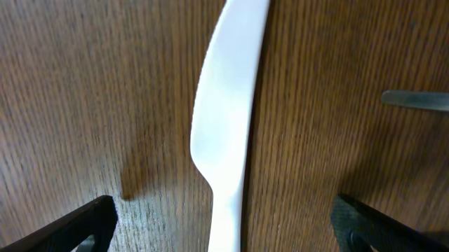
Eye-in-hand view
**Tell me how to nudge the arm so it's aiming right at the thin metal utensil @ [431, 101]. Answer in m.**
right: 0.078, up: 0.044

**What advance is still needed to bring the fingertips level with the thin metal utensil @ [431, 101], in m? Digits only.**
0.009

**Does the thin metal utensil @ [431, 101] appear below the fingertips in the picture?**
no

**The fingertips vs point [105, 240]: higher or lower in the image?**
higher

